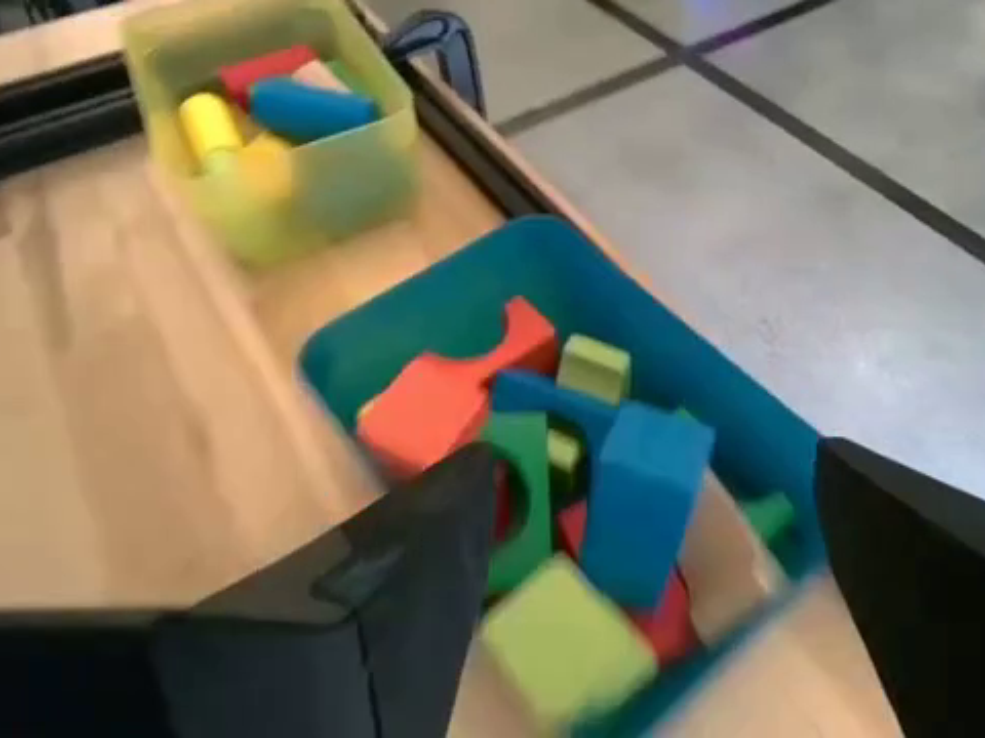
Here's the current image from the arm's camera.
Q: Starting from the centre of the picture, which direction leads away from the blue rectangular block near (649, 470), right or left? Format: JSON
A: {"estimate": "left"}
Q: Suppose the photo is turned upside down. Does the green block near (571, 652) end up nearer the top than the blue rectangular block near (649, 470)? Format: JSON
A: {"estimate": "yes"}
